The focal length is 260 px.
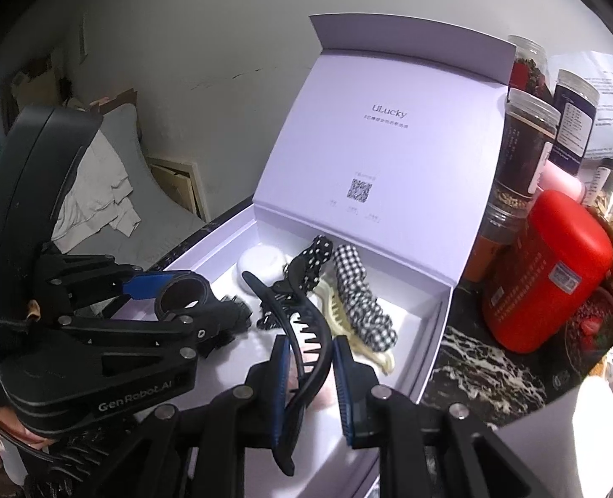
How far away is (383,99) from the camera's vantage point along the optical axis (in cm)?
22.2

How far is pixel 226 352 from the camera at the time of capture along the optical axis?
0.206m

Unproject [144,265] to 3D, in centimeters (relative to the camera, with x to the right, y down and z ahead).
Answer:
(-48.4, 3.9, 66.3)

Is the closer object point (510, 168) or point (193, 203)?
point (510, 168)

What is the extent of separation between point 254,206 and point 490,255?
26.0 cm

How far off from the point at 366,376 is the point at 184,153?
896 mm

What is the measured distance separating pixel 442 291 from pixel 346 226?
103 millimetres

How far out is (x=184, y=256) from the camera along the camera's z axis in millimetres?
219

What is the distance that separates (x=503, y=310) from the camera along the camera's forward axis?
19.3 cm

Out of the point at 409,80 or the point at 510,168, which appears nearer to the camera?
the point at 510,168

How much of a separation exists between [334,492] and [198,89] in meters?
0.823

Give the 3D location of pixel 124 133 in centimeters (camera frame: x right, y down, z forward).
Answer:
(-61.0, -41.1, 65.5)

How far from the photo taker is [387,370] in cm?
18.4

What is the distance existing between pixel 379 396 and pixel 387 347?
0.353ft

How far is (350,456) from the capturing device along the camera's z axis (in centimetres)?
14.0

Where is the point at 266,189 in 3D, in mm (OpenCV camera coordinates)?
(-43, -64, 272)

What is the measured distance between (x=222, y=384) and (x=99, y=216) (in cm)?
75.8

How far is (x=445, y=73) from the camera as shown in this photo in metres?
0.195

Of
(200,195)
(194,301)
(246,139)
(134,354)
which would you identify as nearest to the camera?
(134,354)

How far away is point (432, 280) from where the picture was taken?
0.200 meters

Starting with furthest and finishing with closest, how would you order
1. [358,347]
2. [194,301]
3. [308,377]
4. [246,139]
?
[246,139]
[358,347]
[194,301]
[308,377]

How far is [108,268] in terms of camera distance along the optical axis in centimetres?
12.7

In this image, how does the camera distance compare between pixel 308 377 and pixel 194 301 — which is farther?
pixel 194 301
